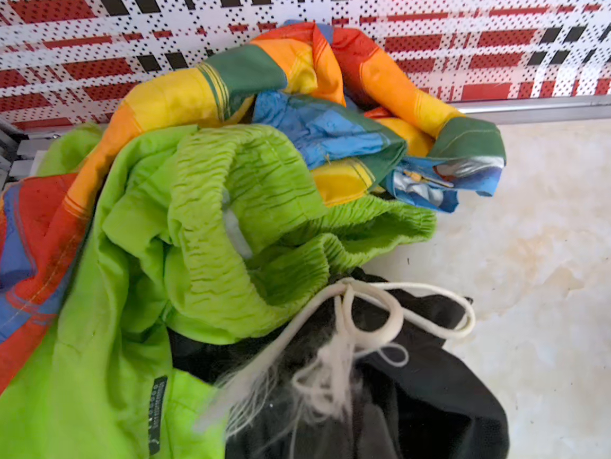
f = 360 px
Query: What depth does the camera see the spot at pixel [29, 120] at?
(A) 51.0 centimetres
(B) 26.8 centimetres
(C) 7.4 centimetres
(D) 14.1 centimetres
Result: A
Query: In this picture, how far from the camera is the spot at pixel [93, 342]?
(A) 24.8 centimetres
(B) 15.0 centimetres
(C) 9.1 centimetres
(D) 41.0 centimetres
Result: A
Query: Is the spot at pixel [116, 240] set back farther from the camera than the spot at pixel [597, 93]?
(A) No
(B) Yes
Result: A
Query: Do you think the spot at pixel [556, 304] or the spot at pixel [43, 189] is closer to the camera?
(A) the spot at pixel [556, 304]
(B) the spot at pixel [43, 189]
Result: B
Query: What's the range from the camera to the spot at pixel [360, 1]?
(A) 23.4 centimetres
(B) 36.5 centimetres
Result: B
